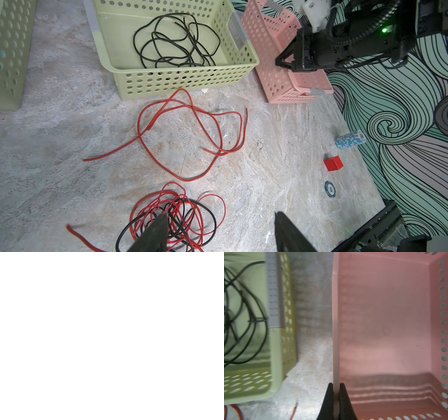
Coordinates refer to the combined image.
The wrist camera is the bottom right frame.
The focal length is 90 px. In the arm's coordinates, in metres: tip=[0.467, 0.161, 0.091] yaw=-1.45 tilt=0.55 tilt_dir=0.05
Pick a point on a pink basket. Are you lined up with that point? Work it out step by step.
Pink basket: pixel (387, 324)
Where the gripper would land: (333, 367)
Error right in the picture: about 0.102 m
Error up in the picture: about 0.076 m
Picture right, in the arm's axes = (cos(yaw), sin(yaw)) = (cos(-1.45), sin(-1.45)) = (0.121, -0.993)
Picture up, in the arm's axes = (-sin(yaw), cos(yaw)) = (0.993, 0.121)
Move = error right * picture right + error up * picture up = 0.102 * (0.121, -0.993) + 0.076 * (0.993, 0.121) = (0.088, -0.092) m
New position = tip + move = (0.467, 0.161) + (0.088, -0.092) = (0.555, 0.069) m
Distance to move = sqrt(0.088^2 + (-0.092)^2) = 0.127 m
Lined up (within 0.02 m)? 0.127 >= 0.02, so no
